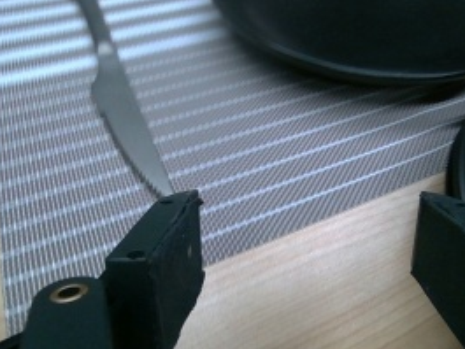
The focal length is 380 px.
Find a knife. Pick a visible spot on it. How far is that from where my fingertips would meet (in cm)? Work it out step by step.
Where the fingertips would meet: at (305, 222), depth ≈ 11.4 cm
Knife: at (123, 109), depth ≈ 20.1 cm
Ahead = object depth − fingertip depth = 20.1 − 11.4 = 8.7 cm
Right of the fingertips ≈ -8.9 cm
Down from the fingertips ≈ -5.4 cm
Straight-line distance = √(ahead² + right² + down²) = √(8.7² + (-8.9)² + (-5.4)²) = 13.6 cm
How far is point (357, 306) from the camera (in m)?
0.146
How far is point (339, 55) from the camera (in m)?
0.225
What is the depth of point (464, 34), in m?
0.245
